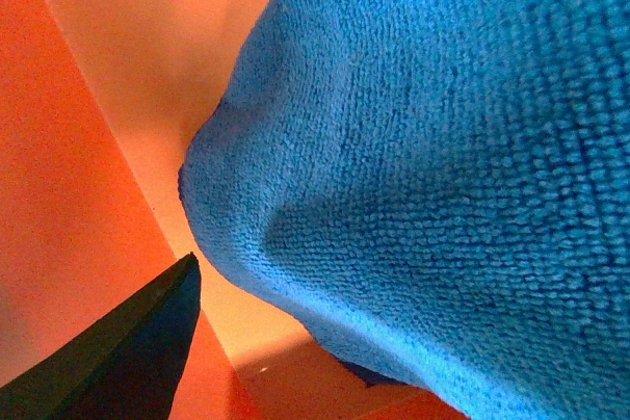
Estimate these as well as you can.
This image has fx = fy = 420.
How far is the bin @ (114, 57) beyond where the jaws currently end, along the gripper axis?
11.6 cm.

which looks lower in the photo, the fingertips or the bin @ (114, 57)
The fingertips.

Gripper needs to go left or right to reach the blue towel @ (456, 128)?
Right.

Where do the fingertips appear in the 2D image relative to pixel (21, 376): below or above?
Above.

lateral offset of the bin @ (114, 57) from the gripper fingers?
Left 11.0 cm.

